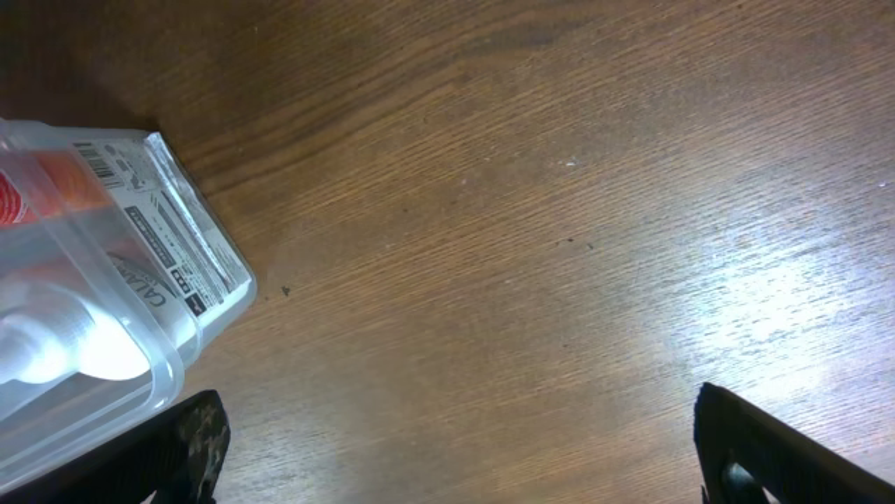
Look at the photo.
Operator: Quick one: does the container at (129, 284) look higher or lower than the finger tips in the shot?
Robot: In the shot, the container at (129, 284) appears higher than the finger tips.
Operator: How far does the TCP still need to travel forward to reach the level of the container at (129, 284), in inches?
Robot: Estimated 3.2 inches.
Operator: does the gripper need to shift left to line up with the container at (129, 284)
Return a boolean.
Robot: true
